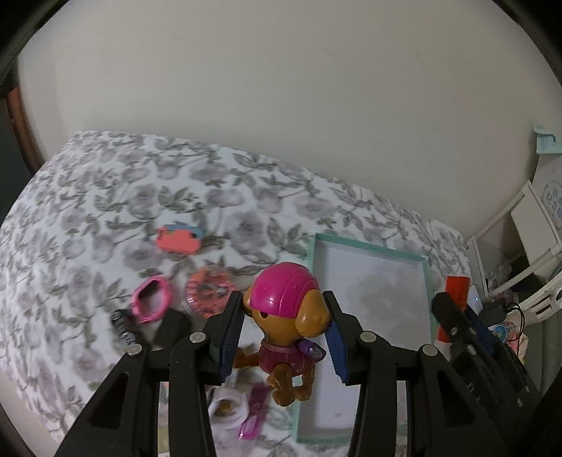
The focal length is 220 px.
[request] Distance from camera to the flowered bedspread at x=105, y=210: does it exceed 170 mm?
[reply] yes
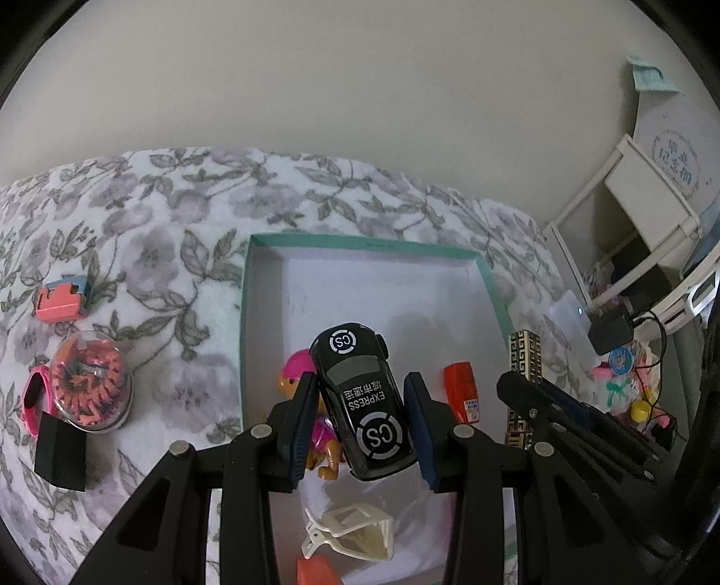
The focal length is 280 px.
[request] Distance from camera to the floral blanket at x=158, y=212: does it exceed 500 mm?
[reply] no
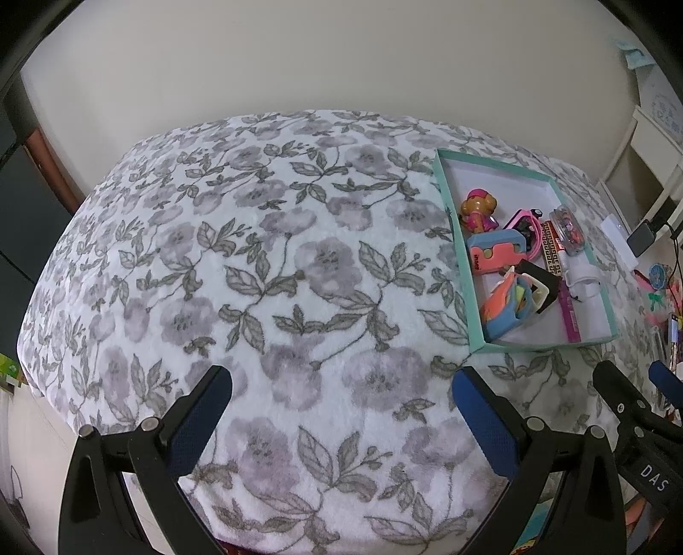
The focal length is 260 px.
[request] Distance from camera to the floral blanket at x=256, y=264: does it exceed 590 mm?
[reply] no
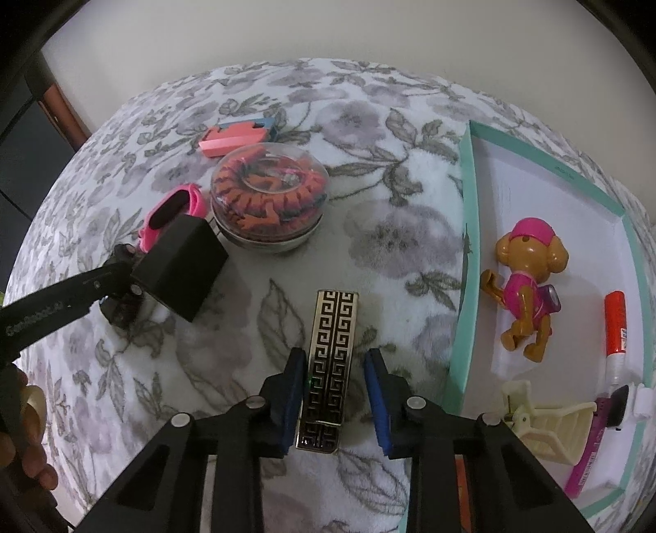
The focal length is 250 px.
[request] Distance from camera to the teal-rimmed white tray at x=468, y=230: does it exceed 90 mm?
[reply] yes
